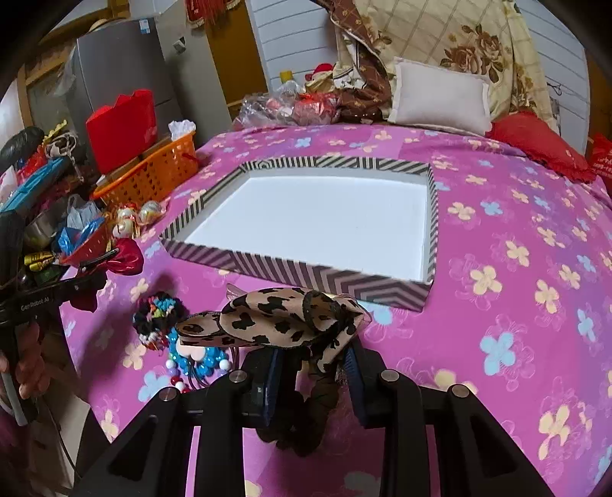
Q: What is the depth value of point (x=348, y=145)?
A: 0.480m.
Q: What is the depth value of point (x=246, y=446)?
A: 0.128m.
Q: What is the depth value of point (x=266, y=414)?
A: 0.065m.
Q: What is the depth value of point (x=147, y=207)?
A: 0.377m.
Q: What is the depth value of point (x=256, y=438)?
A: 0.132m.
Q: What is the depth value of point (x=157, y=240)?
A: 0.349m.
